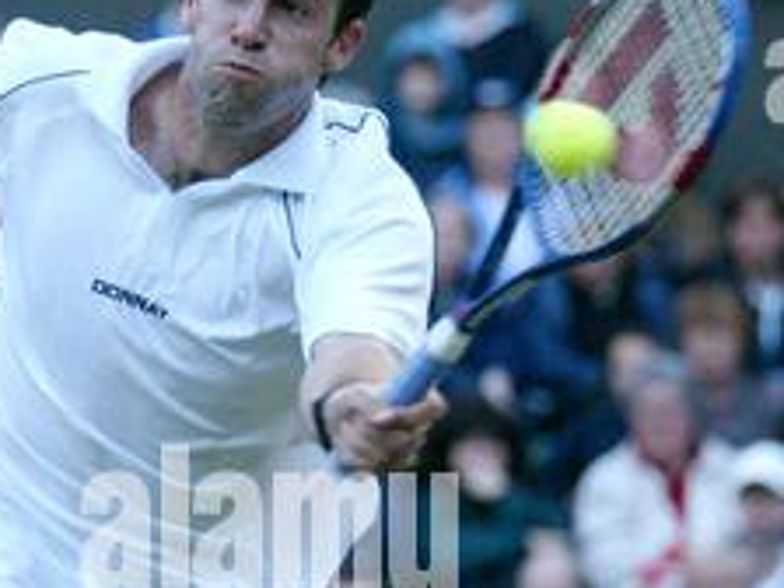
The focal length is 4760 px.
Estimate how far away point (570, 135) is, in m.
7.21
